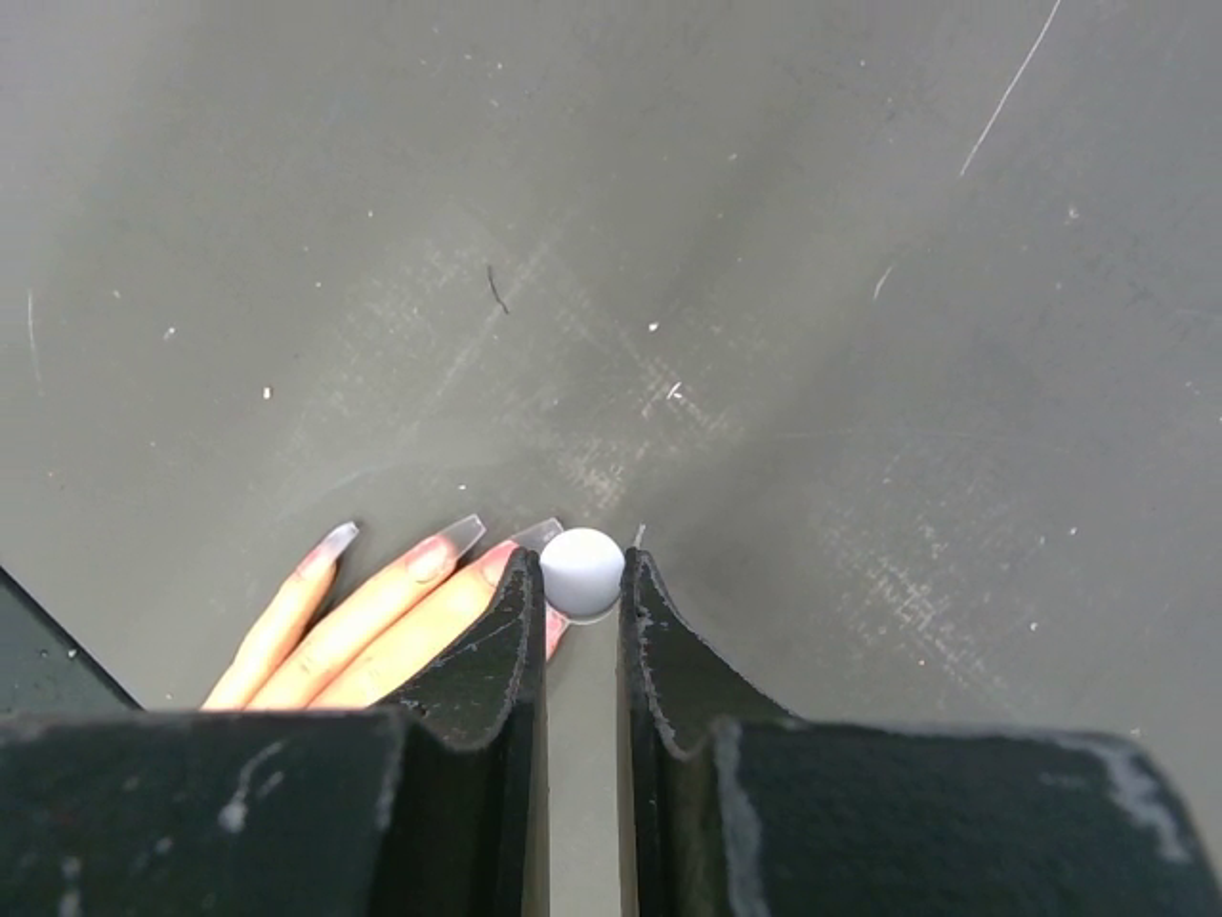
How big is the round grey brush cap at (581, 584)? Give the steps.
Actual span ≈ 1.7 cm
Endpoints: (581, 528), (581, 623)
Span in the image = 623 − 528 = 95 px
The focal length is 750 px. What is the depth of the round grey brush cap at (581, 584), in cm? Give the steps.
Depth = focal length × actual span ÷ span in the image = 750 × 1.7 ÷ 95 = 13.4 cm
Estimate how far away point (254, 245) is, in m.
0.207
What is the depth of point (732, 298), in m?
0.181
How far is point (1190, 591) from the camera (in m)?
0.165
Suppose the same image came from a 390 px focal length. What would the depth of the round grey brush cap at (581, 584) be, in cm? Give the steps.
Depth = focal length × actual span ÷ span in the image = 390 × 1.7 ÷ 95 = 7.0 cm
